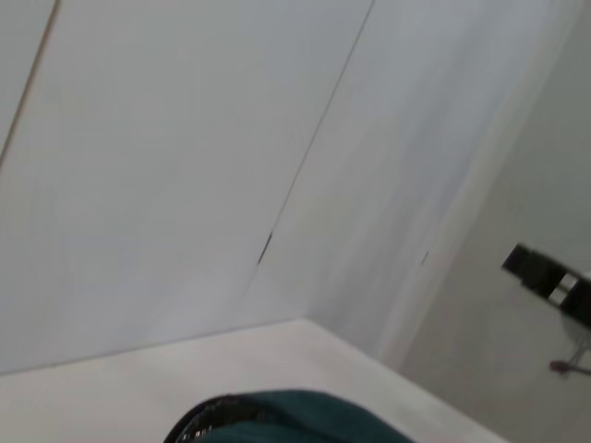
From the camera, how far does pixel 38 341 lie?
0.46m

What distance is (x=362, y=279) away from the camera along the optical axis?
1037mm

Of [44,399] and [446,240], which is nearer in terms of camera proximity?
[44,399]

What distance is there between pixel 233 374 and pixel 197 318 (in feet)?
0.25

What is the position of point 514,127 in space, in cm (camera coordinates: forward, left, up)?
(147.2, -58.4, 25.0)

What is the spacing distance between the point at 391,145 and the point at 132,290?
1.620 feet

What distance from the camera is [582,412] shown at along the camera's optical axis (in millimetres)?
1489

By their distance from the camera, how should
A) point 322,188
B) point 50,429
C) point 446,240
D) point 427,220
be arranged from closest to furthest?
point 50,429 → point 322,188 → point 427,220 → point 446,240

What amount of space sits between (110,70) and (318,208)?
16.00 inches

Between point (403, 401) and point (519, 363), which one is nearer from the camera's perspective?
point (403, 401)

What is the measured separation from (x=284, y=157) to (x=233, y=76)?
0.488 feet

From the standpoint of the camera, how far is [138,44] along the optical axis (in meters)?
0.41

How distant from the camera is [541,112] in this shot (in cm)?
153.4

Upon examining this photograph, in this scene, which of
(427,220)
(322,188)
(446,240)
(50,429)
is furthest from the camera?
(446,240)

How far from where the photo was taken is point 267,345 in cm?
74.1

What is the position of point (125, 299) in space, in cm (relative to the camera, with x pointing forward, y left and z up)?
(52.6, 15.3, -7.0)

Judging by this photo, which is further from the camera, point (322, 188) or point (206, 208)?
point (322, 188)

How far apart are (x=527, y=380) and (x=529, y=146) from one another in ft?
2.09

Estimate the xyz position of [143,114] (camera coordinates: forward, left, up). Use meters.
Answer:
(0.445, 0.115, 0.086)

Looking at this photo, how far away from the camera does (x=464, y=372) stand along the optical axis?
160.8 centimetres

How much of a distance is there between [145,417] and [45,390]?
0.08 m

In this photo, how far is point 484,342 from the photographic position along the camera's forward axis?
1.59 meters

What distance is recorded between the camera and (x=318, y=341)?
845mm
